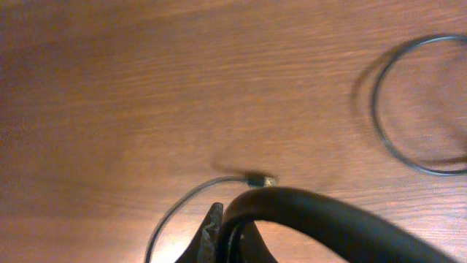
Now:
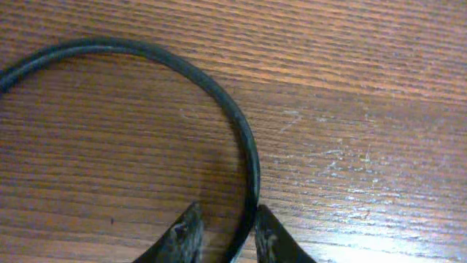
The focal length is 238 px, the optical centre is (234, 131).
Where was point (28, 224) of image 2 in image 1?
[119, 76]
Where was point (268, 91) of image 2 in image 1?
[177, 17]
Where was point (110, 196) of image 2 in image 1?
[139, 62]
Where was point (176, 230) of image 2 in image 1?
on the gripper
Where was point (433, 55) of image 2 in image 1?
out of view
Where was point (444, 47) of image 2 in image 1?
out of view
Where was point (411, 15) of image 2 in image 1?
out of view
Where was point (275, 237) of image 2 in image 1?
on the gripper
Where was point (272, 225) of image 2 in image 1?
on the gripper
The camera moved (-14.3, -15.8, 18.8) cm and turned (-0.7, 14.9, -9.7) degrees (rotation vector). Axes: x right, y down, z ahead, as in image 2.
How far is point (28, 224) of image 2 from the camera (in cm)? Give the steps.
In image 1: (119, 76)
Lens distortion: small
With the camera's turn undone = (119, 76) rotated by (0.7, -14.9, 9.7) degrees = (43, 35)
Shift in y = 35 - 224 = -189 px
Pixels from centre = 35 - 131 = -96 px
Depth = (focal length * move down - pixels from centre * move ahead) / shift = (238 * (-15.8) - (-96) * 18.8) / (-189) = (-3760.4 - (-1804.8)) / (-189) = -1955.6 / (-189) = 10.3 cm
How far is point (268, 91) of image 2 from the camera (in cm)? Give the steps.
In image 1: (177, 17)
Lens distortion: small
With the camera's turn undone = (177, 17) rotated by (0.7, -14.9, 9.7) degrees = (129, -12)
Shift in x = 129 - 268 = -139 px
Pixels from centre = 129 - 234 = -105 px
Depth = (focal length * move right - pixels from centre * move ahead) / shift = (238 * (-14.3) - (-105) * 18.8) / (-139) = (-3403.4 - (-1974)) / (-139) = -1429.4 / (-139) = 10.3 cm
